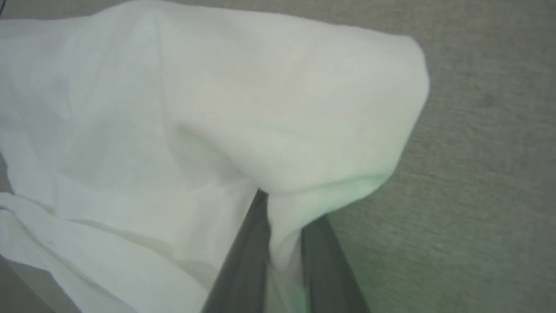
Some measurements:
Query: Give me the depth of pixel (394,297).
Result: 86 millimeters.
Query: How much is the distance from pixel (477,187) to pixel (513,161)?
Result: 17 millimeters.
Query: depth from camera for pixel (441,172)
Result: 86 millimeters.
